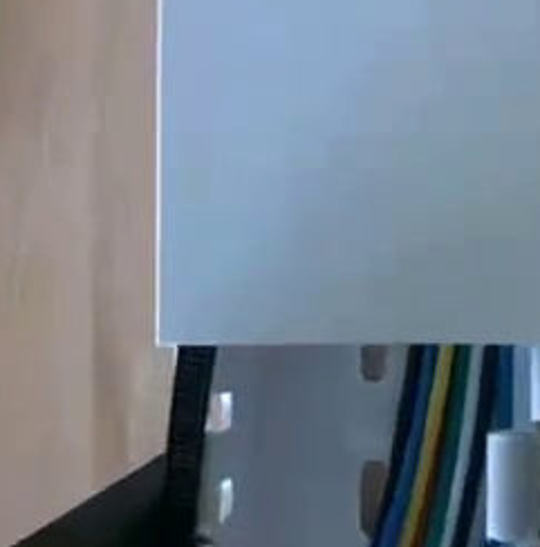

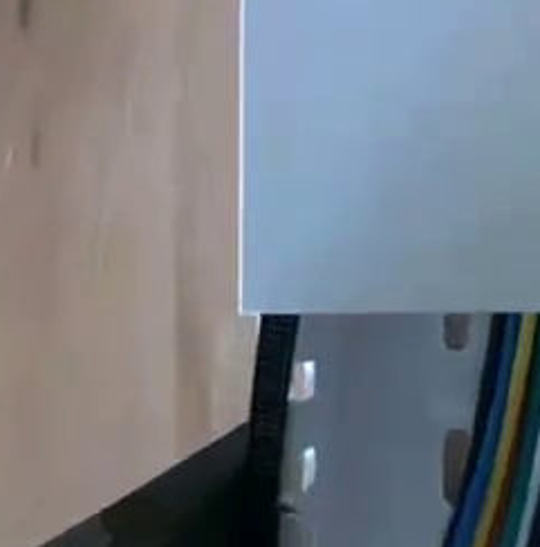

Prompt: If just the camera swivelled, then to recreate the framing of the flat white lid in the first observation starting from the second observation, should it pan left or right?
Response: right

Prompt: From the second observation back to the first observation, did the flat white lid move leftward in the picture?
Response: yes

